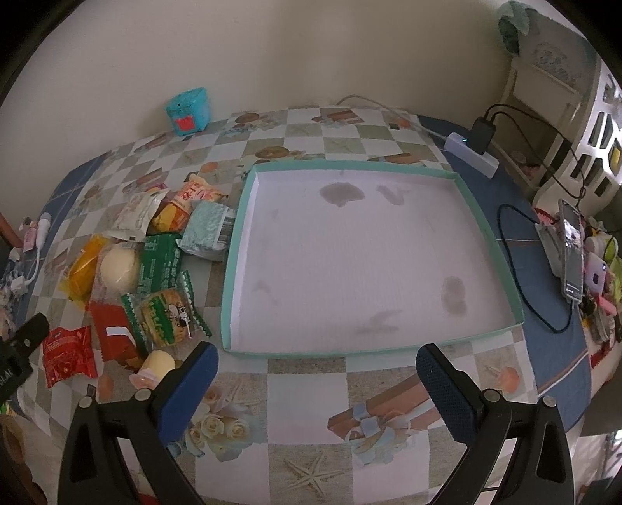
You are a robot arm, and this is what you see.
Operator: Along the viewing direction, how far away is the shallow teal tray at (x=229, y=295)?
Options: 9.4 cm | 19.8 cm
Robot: 19.8 cm
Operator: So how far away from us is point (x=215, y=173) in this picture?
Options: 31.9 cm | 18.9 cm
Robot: 31.9 cm
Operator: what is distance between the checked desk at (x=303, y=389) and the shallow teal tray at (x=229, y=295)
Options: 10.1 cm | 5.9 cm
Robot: 10.1 cm
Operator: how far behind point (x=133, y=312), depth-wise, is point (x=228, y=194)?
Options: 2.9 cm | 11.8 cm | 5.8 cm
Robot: 11.8 cm
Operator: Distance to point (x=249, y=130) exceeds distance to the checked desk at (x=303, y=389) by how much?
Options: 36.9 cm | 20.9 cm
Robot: 20.9 cm
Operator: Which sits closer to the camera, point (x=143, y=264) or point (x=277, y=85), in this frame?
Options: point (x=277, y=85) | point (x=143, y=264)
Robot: point (x=143, y=264)
